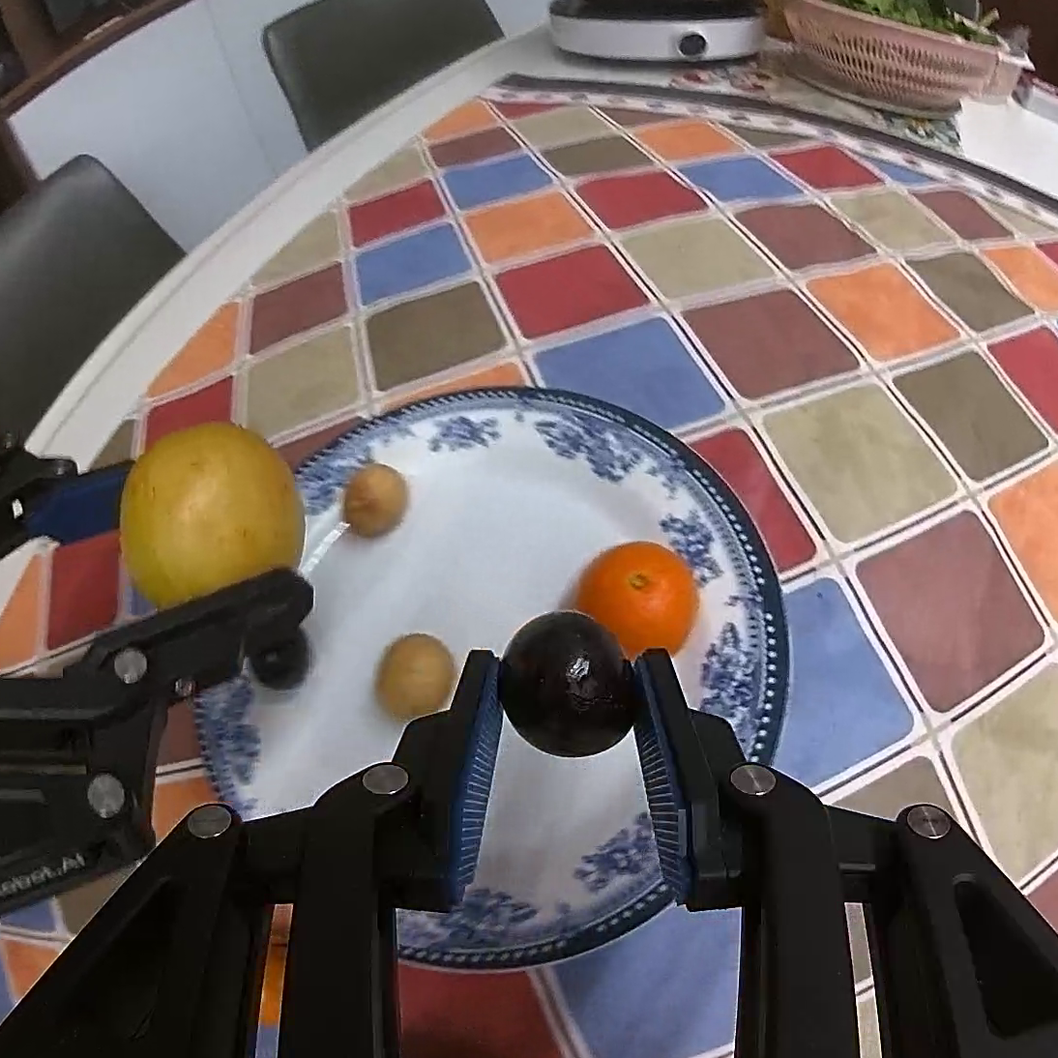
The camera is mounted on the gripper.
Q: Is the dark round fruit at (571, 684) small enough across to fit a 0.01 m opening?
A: Nope.
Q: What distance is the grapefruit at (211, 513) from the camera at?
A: 4.5 in.
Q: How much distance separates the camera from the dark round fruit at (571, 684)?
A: 4.1 in.
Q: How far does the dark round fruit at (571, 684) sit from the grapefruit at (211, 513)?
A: 3.3 in.
